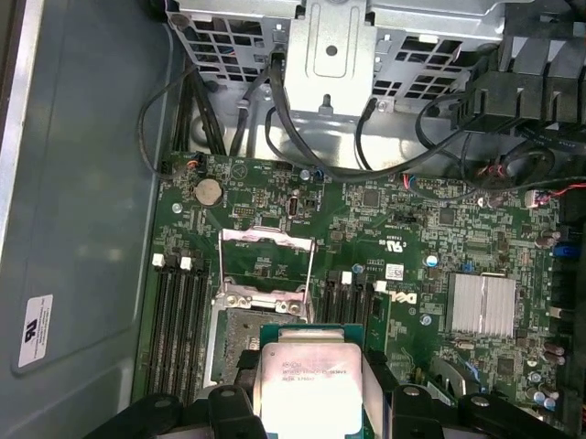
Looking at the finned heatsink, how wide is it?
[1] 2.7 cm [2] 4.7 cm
[2] 4.7 cm
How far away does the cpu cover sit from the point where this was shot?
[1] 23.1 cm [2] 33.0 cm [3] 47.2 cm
[1] 23.1 cm
